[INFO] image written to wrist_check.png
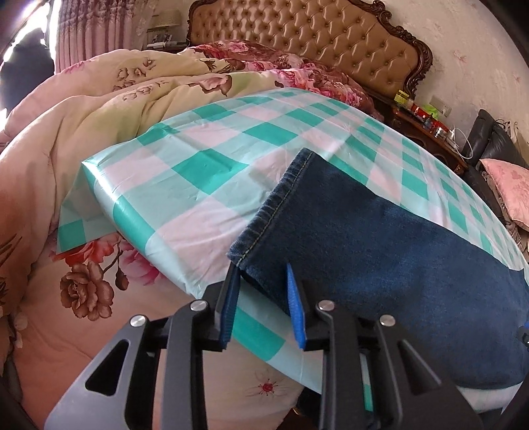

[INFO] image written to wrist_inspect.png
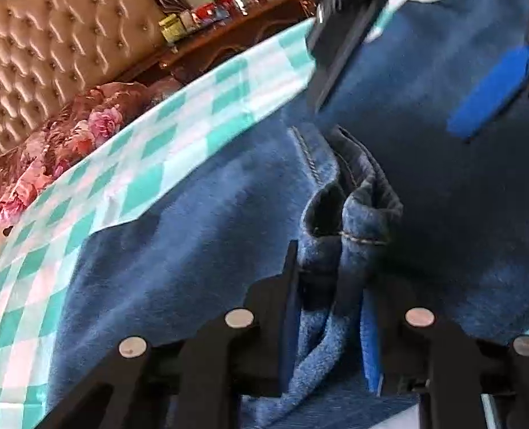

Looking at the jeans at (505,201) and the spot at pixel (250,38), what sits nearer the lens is the jeans at (505,201).
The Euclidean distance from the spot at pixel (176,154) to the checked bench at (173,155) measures 0.4cm.
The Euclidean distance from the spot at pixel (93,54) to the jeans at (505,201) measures 158.9cm.
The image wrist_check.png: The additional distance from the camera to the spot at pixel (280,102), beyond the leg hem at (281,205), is 20.7cm.
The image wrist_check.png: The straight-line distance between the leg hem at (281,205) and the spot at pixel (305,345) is 9.9cm.
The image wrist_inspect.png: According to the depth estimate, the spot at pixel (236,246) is 18.2cm from the camera.
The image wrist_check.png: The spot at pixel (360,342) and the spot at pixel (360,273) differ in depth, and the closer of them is the spot at pixel (360,342).
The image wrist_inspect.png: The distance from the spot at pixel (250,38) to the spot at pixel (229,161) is 94.0cm.
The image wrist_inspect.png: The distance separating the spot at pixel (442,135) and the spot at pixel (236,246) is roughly 12.4cm.
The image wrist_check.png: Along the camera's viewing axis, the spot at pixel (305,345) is 6.3cm out.
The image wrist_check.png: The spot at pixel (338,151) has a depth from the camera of 26.0cm.
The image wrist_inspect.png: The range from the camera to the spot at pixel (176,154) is 37.0cm.
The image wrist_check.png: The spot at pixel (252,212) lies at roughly 15.7cm from the camera.
